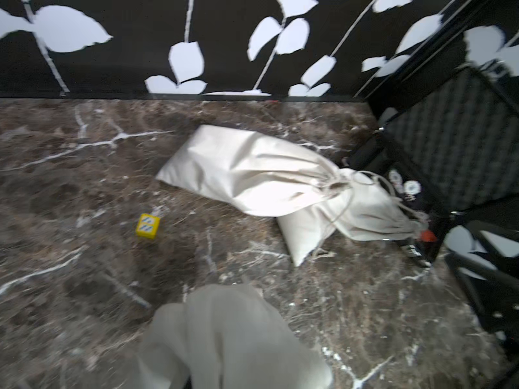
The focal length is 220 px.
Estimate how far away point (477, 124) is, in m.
0.498
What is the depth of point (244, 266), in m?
0.405
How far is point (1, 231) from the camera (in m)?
0.317
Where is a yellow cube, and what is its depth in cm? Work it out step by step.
Location: (147, 226)
Edges: (144, 237), (151, 215)
Span in the image = √((151 - 144)² + (237 - 215)²) = 23 px
Actual span ≈ 3.5 cm
Distance from the camera = focal length × actual span / span in the image = 220 × 3.5 / 23 = 33.5 cm
